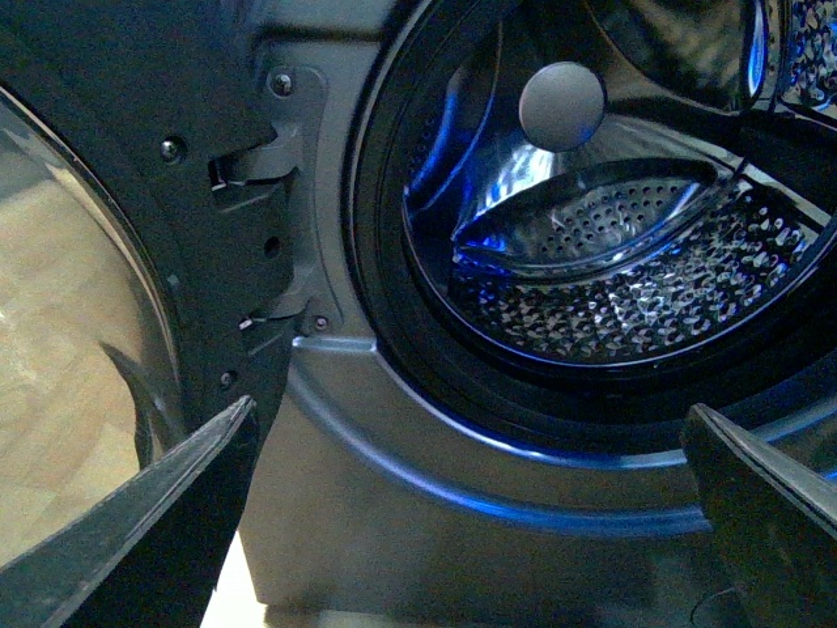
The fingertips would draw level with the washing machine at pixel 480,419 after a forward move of 22.7 centimeters.
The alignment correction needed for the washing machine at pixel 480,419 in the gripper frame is 3.8 centimeters right and 19.6 centimeters down.
